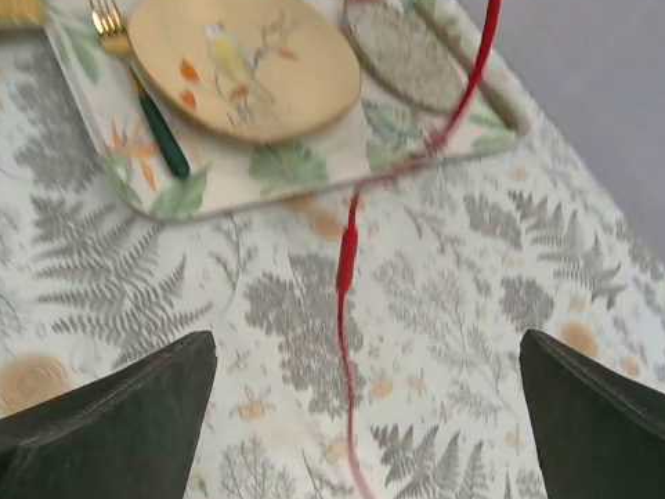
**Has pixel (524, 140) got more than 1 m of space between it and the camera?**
nope

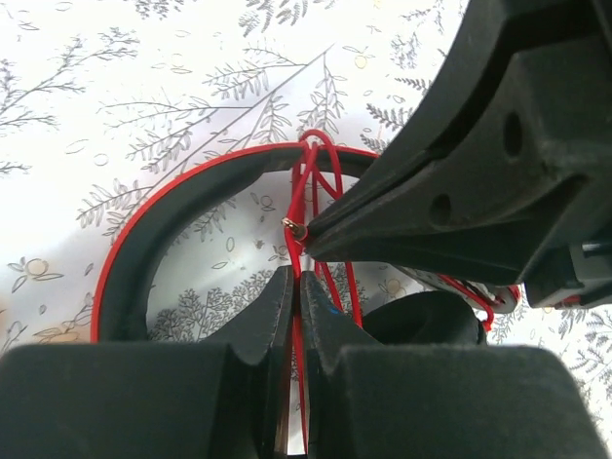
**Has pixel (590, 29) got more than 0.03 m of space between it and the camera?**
yep

